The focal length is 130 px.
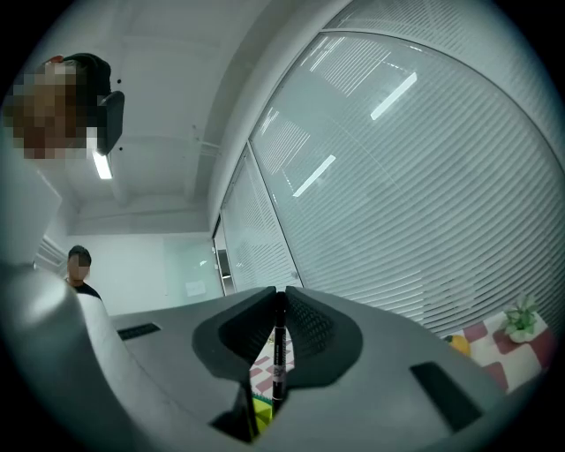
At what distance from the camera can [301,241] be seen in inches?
25.37

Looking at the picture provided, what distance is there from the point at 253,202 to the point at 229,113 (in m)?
1.672

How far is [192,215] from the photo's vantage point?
2.256 meters

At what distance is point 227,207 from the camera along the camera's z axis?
1.618 meters

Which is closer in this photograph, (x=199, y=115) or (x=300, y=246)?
(x=300, y=246)

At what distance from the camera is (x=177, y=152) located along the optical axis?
66.22 inches

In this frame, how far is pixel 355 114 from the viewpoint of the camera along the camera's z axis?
397 mm

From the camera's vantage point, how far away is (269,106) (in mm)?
852

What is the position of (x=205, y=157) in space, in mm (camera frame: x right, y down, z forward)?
(-1356, -1131, 1966)

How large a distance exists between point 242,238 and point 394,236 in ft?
3.717

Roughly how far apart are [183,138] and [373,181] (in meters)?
2.492

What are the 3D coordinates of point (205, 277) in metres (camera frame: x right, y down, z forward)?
(-1.229, 0.852, 1.820)

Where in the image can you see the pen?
[279, 345]

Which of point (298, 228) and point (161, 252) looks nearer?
point (298, 228)

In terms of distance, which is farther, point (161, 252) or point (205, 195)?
point (205, 195)

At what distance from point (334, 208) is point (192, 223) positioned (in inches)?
99.01

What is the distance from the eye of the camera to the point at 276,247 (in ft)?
2.578

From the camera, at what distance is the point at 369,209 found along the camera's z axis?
15.93 inches
